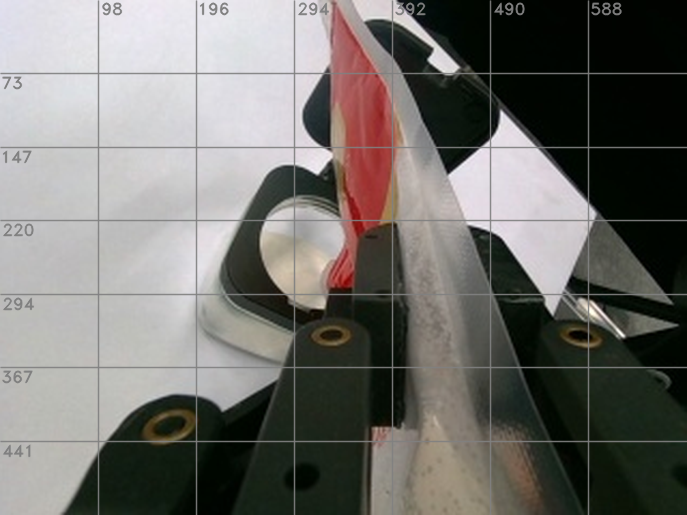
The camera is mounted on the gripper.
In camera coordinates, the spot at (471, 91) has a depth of 18.1 cm.
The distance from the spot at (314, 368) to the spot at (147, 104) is 27.7 cm.
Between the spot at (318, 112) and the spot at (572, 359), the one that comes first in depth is the spot at (572, 359).
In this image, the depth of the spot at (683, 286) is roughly 33.9 cm.
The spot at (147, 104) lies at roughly 29.6 cm from the camera.
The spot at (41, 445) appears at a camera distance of 21.8 cm.
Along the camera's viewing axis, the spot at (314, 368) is 7.0 cm out.
